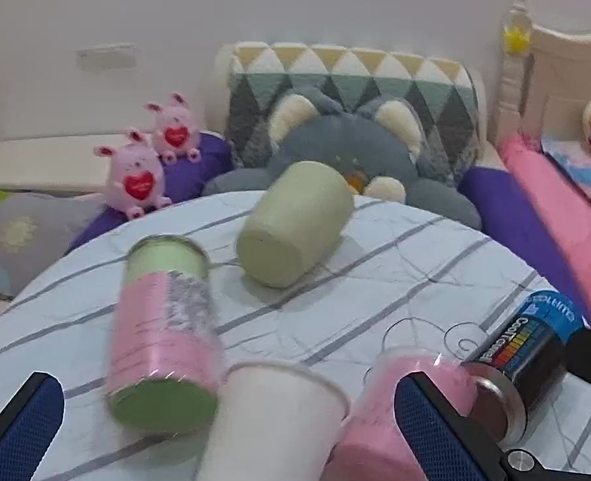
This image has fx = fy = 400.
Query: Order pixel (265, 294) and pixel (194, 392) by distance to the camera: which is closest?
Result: Pixel (194, 392).
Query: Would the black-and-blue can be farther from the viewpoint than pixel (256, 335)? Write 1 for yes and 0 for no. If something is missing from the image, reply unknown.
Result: 0
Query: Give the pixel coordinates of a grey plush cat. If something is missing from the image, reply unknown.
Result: (340, 145)
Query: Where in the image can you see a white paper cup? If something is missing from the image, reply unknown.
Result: (265, 454)
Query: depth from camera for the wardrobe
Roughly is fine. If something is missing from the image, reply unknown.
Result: unknown
